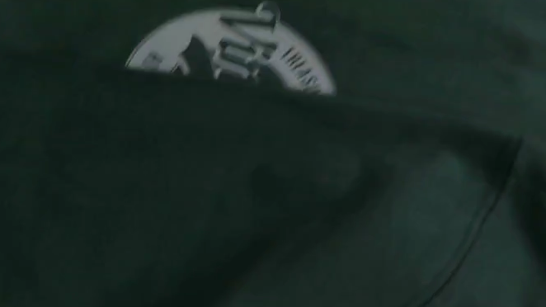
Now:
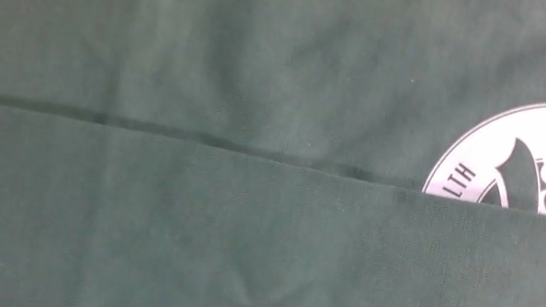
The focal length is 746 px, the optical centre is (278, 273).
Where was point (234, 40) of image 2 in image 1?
out of view
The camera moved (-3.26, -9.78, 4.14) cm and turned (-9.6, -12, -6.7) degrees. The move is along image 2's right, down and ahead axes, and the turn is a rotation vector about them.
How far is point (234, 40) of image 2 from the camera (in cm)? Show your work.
Same point in image 1: out of view, so can't triangulate
Estimated depth ≈ 23.6 cm
